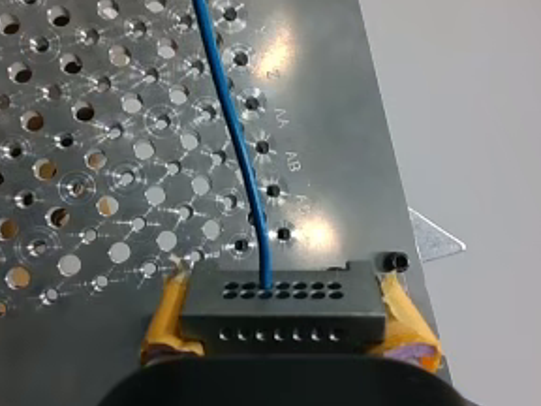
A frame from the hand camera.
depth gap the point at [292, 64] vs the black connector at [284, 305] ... 14.6 centimeters.
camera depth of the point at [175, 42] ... 24.5 centimeters.
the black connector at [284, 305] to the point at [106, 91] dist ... 16.0 centimeters.
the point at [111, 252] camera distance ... 23.3 centimeters.
